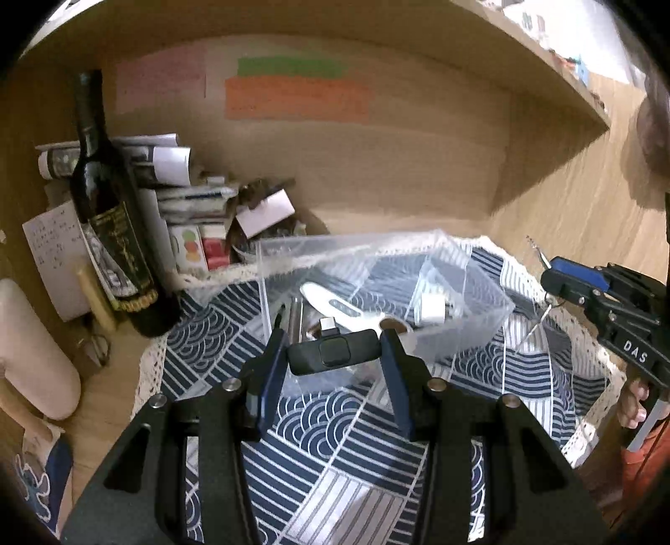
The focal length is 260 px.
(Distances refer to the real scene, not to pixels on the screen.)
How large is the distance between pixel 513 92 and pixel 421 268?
40.2cm

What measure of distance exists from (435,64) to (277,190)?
322 millimetres

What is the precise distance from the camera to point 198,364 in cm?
22.3

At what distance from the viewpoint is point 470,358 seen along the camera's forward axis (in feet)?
0.864

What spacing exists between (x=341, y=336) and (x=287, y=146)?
0.307 m

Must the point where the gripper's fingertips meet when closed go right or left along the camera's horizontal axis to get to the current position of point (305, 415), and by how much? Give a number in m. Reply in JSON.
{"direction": "left", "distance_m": 0.026}

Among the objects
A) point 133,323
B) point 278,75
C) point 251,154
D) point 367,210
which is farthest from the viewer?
point 367,210

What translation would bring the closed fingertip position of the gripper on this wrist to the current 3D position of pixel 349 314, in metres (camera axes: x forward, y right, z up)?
(0.143, 0.015, -0.011)

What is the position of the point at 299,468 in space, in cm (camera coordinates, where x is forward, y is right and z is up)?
(16.1, -2.9, -15.8)

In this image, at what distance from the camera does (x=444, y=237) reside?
335mm

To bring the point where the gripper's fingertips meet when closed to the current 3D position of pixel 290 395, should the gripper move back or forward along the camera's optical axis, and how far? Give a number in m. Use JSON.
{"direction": "forward", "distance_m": 0.080}

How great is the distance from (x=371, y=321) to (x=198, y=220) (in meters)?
0.216

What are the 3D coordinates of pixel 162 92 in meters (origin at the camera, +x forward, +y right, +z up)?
(0.226, -0.235, 0.245)

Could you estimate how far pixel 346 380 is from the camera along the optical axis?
219 mm

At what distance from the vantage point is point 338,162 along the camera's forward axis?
0.367 m

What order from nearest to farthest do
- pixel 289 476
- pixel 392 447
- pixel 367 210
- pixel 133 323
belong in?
pixel 289 476 → pixel 392 447 → pixel 133 323 → pixel 367 210

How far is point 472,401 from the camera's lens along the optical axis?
6.6 cm

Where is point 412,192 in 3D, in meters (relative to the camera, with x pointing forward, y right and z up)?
(0.426, 0.137, 0.140)

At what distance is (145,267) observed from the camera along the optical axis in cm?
20.5

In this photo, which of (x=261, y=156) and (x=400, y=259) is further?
(x=400, y=259)

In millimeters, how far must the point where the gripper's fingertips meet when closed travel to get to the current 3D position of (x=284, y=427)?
123

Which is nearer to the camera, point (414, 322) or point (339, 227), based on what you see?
point (414, 322)

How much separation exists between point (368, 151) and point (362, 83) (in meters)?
0.110

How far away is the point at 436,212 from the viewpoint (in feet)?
1.520

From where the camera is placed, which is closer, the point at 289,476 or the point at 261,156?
the point at 289,476

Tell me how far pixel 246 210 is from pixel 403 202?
0.893 ft

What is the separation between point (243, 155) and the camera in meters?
0.324
